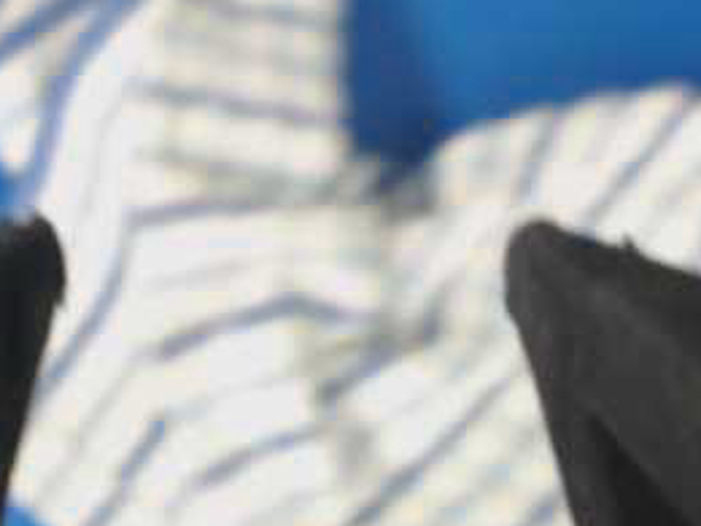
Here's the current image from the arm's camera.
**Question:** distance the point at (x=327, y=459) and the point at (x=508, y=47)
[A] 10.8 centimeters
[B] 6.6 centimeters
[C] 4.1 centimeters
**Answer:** A

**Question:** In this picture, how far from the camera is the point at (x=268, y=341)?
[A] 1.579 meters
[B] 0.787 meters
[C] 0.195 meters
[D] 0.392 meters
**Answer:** D

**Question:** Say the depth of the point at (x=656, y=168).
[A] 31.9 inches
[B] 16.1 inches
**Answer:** B

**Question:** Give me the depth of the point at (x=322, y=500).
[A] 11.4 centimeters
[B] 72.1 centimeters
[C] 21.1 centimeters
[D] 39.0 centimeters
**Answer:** D

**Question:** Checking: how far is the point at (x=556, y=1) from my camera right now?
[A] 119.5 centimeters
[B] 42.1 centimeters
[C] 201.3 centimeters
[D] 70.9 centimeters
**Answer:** B

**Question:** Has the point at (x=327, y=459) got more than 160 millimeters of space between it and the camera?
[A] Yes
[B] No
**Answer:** A

